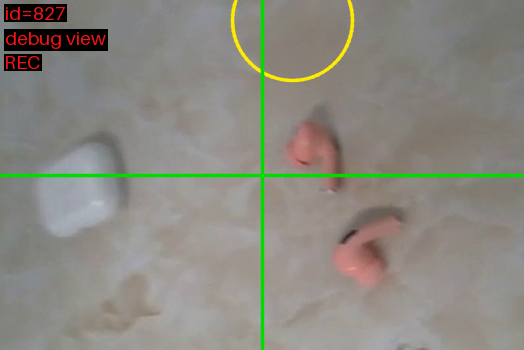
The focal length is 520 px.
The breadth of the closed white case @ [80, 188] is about 2 inches.
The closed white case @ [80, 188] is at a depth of 11 inches.
